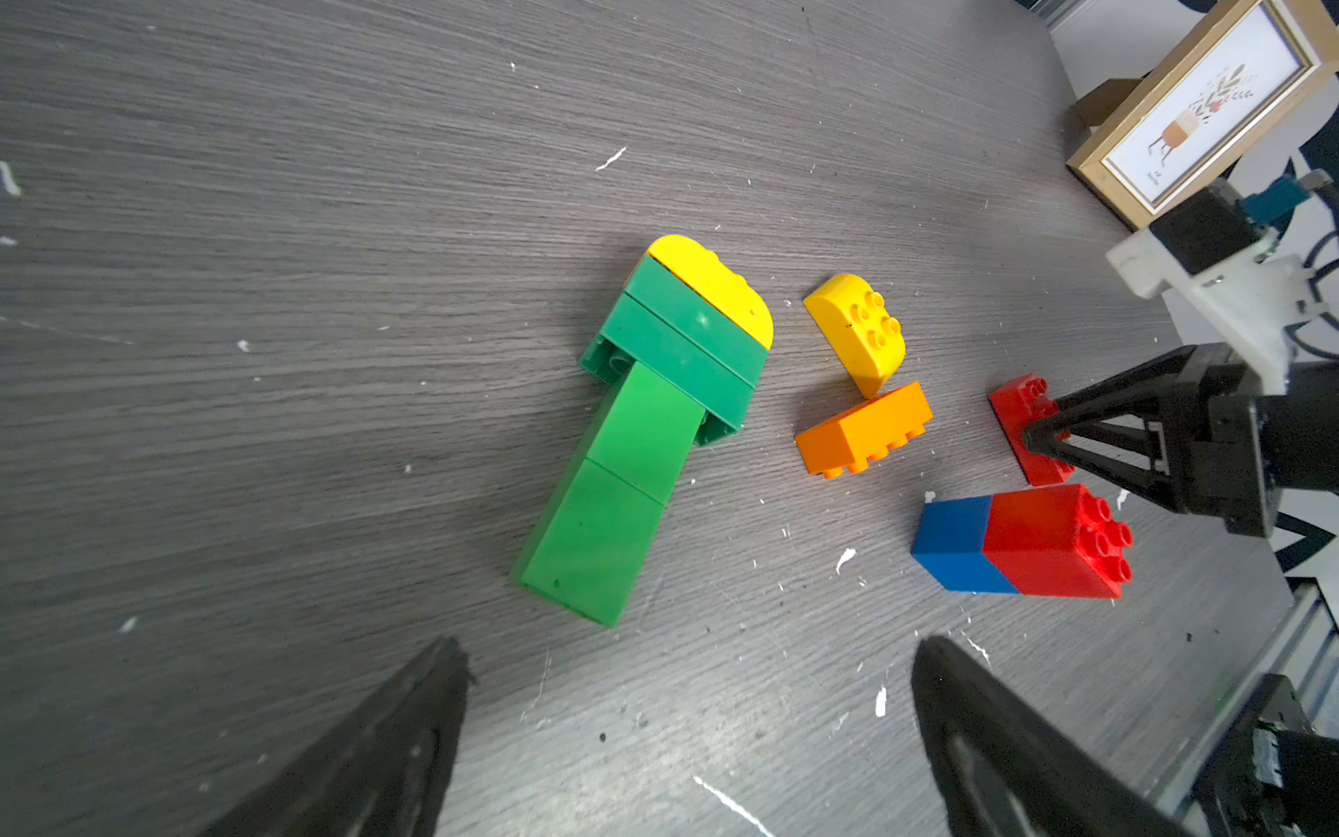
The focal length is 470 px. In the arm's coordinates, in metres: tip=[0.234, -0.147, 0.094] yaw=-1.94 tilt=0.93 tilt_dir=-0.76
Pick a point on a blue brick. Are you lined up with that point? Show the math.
Blue brick: at (950, 538)
Going straight down, the gripper lands at: (576, 638)
Error right in the picture ≈ 0.180 m
Error up in the picture ≈ 0.037 m
Picture right, in the arm's axes = (cos(yaw), sin(yaw)) = (cos(-1.94), sin(-1.94)) = (-0.361, -0.933)
Picture up, in the arm's axes = (-sin(yaw), cos(yaw)) = (0.933, -0.361)
Move = error right × picture right + error up × picture up = 0.180 × (-0.361, -0.933) + 0.037 × (0.933, -0.361) = (-0.030, -0.181) m
New position = tip + move = (0.234, -0.147) + (-0.030, -0.181) = (0.204, -0.328) m
Length of the move = √((-0.030)² + (-0.181)²) = 0.183 m
Lined up (within 0.02 m)? 0.183 ≥ 0.02, so no
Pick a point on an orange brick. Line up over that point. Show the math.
Orange brick: at (853, 440)
Going straight down, the gripper lands at: (576, 638)
Error right in the picture ≈ 0.106 m
Error up in the picture ≈ 0.071 m
Picture right, in the arm's axes = (cos(yaw), sin(yaw)) = (cos(-1.94), sin(-1.94)) = (-0.361, -0.933)
Picture up, in the arm's axes = (-sin(yaw), cos(yaw)) = (0.933, -0.361)
Move = error right × picture right + error up × picture up = 0.106 × (-0.361, -0.933) + 0.071 × (0.933, -0.361) = (0.028, -0.125) m
New position = tip + move = (0.234, -0.147) + (0.028, -0.125) = (0.262, -0.272) m
Length of the move = √(0.028² + (-0.125)²) = 0.128 m
Lined up to begin with (within 0.02 m)? 0.128 ≥ 0.02, so no
